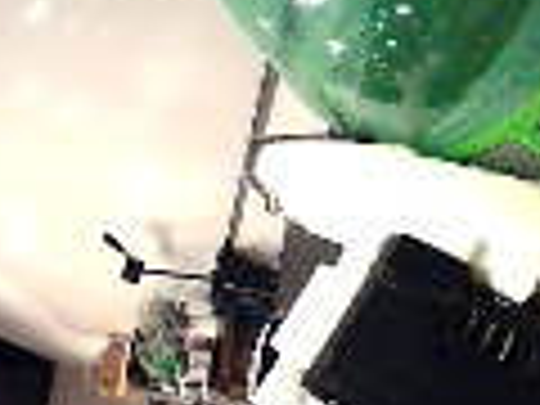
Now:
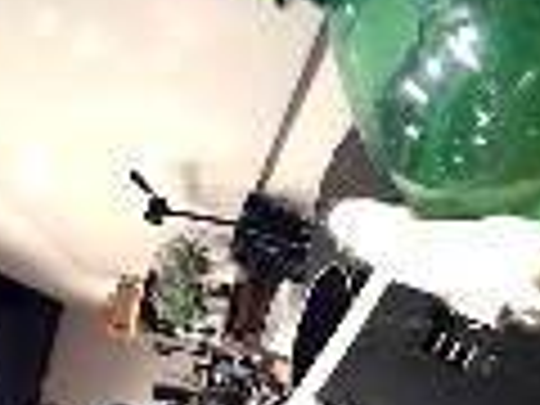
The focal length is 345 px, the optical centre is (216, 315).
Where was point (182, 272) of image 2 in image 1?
[164, 328]
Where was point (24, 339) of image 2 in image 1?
[17, 402]
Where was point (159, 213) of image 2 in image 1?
[137, 273]
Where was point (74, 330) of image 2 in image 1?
[66, 392]
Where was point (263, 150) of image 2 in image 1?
[228, 207]
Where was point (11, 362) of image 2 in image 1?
out of view
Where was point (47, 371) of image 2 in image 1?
out of view
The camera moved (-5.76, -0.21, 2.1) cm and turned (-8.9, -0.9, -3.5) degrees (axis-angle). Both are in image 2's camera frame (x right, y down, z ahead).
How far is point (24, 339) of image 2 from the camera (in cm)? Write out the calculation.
Same point in image 1: (17, 402)
Lens distortion: too large to triangulate
Estimated depth ≈ 619.5 cm
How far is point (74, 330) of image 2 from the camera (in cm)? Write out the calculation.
Same point in image 1: (66, 392)
Lens distortion: too large to triangulate
Estimated depth ≈ 688.8 cm
